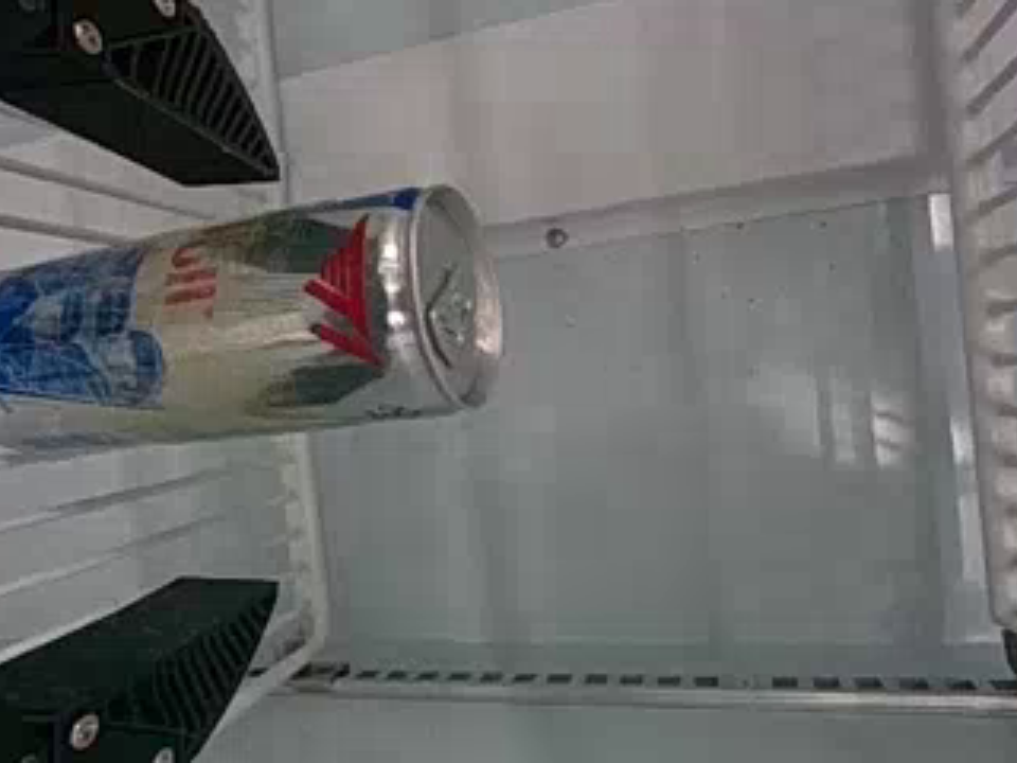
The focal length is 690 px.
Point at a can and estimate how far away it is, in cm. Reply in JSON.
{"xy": [300, 319], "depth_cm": 14.1}
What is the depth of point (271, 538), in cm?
32.1
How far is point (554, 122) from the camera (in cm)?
28.8
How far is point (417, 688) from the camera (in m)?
0.281
